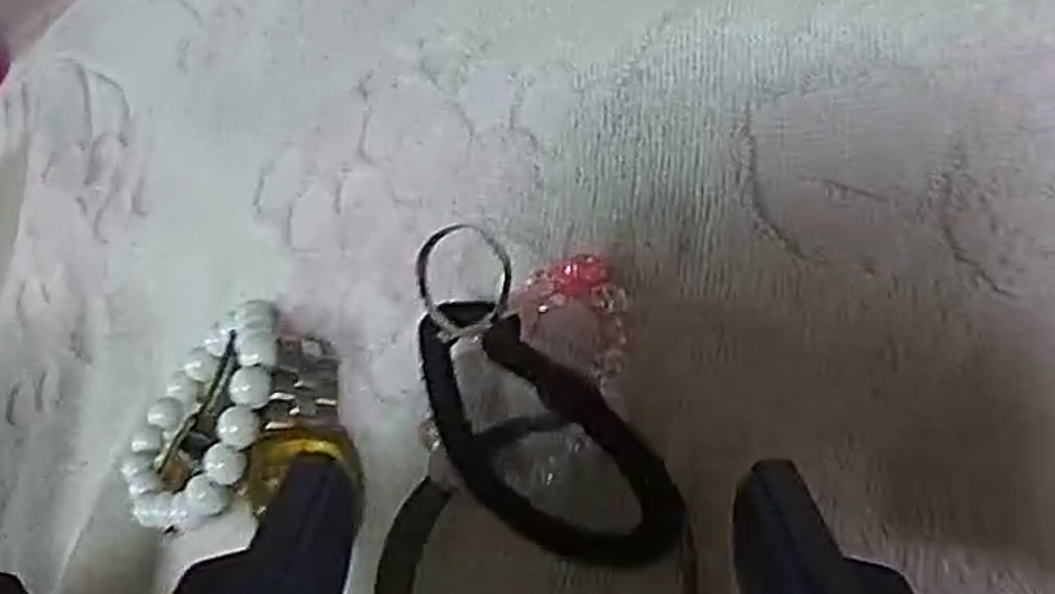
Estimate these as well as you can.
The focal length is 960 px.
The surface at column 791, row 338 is 0.000 metres above the table.
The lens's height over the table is 0.139 metres.
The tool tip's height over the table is 0.031 metres.
